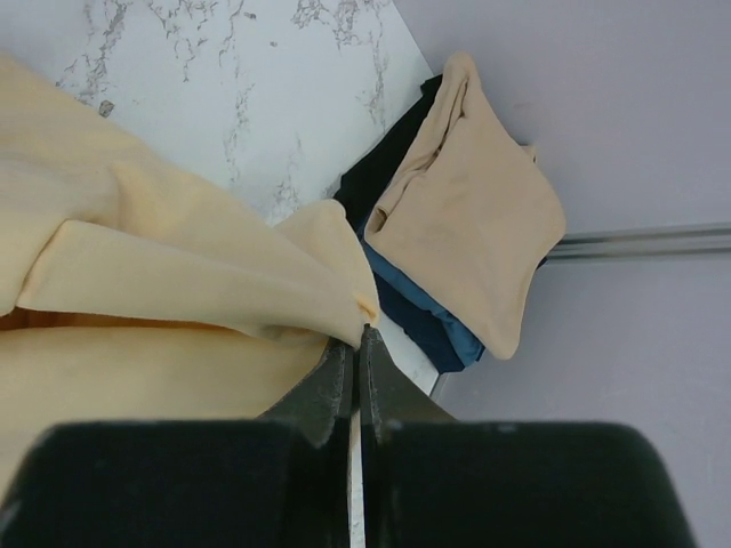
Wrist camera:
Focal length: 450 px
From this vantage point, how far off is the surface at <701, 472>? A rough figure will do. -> About 14 in.
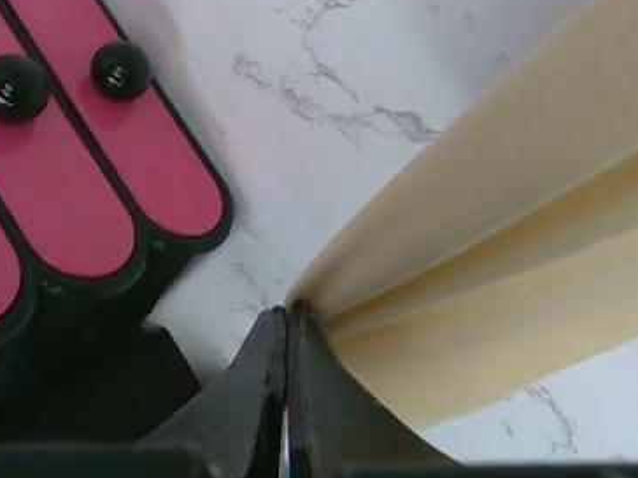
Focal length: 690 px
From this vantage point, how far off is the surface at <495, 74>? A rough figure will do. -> About 10 in.
